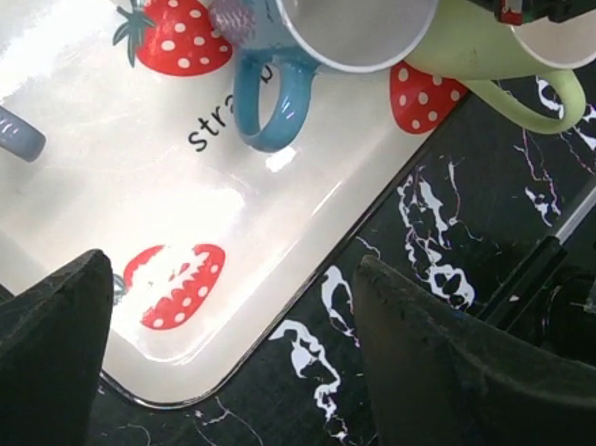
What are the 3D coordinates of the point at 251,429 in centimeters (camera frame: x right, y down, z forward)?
(-2.8, 12.2, 35.3)

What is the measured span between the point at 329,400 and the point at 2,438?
0.311 m

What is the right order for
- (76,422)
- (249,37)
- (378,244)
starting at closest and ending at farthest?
(76,422) < (249,37) < (378,244)

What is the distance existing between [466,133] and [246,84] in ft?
0.595

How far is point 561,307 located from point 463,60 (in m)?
0.199

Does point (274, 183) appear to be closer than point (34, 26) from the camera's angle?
No

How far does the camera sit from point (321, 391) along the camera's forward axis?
0.371 metres

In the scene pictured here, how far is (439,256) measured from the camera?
401mm

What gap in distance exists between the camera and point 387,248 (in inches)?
15.04

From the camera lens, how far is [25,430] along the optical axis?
0.088m

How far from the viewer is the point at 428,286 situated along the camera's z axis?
0.399m

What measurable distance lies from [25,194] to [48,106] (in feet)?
0.150

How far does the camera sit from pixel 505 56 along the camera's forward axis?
292 mm

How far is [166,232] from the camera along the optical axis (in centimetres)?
31.5

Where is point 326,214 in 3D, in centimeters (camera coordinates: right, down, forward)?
(1.6, -0.5, 35.6)

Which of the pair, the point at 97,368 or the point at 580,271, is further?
the point at 580,271

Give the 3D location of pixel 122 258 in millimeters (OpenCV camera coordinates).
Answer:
(-93, 19, 306)

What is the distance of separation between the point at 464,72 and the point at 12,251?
0.258 meters

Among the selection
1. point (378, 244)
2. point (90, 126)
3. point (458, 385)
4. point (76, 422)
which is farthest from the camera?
point (378, 244)

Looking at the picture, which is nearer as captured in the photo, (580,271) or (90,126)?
(90,126)

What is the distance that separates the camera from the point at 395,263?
0.386m

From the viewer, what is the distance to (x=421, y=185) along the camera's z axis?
0.389 m

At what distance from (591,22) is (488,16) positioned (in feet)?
0.217
